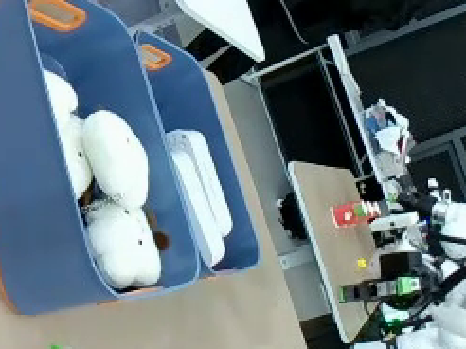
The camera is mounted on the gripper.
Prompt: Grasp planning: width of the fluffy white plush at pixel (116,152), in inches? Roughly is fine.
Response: I'd put it at 2 inches.

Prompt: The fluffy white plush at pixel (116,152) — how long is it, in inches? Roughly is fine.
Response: close to 4 inches

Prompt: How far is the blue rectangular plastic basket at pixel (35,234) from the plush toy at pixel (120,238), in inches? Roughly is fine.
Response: Straight line: 5 inches.

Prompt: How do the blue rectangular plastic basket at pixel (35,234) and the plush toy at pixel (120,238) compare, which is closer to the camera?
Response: The blue rectangular plastic basket is the nearer one.

